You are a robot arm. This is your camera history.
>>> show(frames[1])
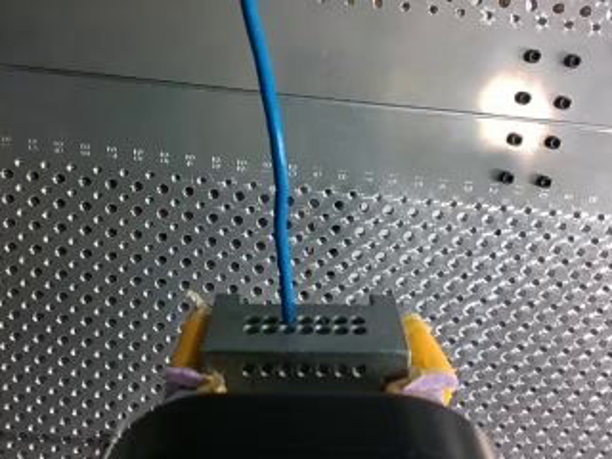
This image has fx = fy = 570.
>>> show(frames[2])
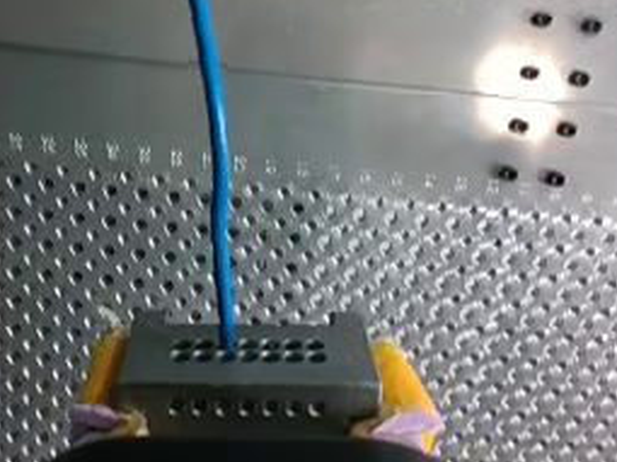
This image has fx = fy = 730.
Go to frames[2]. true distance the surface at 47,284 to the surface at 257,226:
14.4 cm.
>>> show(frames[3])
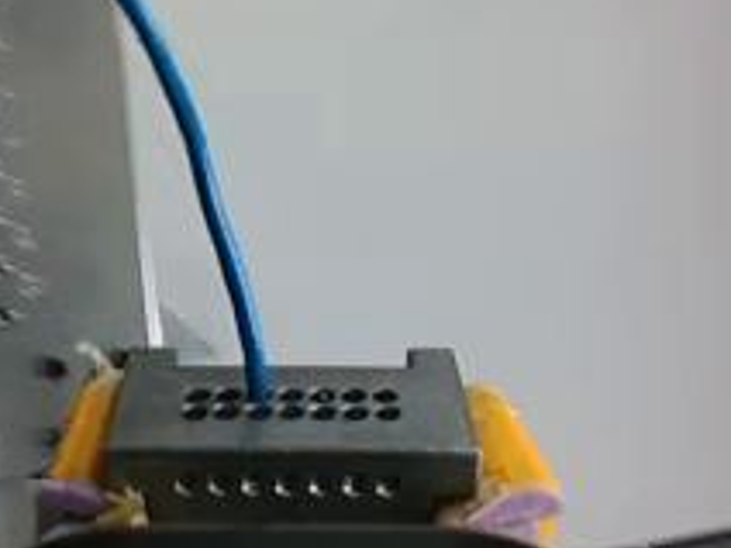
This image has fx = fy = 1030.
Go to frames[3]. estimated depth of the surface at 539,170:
127.0 cm.
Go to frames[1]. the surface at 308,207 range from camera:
46.0 cm.
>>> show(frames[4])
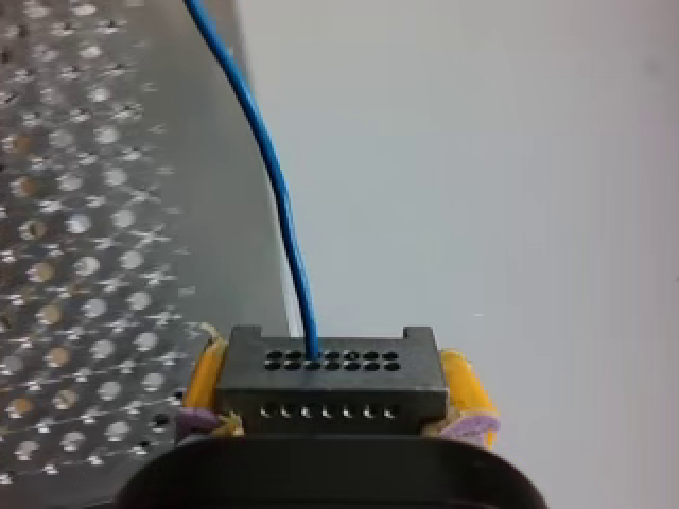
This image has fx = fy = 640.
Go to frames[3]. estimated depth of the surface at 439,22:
121.4 cm.
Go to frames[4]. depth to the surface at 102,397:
29.9 cm.
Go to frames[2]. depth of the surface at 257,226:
46.6 cm.
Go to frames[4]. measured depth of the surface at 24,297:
29.0 cm.
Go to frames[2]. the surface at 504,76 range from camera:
45.4 cm.
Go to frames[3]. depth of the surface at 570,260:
129.1 cm.
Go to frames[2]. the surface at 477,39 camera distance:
44.6 cm.
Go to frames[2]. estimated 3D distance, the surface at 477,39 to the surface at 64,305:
30.8 cm.
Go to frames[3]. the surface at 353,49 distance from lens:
118.2 cm.
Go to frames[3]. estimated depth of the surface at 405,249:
121.9 cm.
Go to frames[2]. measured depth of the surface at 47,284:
46.5 cm.
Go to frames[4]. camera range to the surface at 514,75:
38.3 cm.
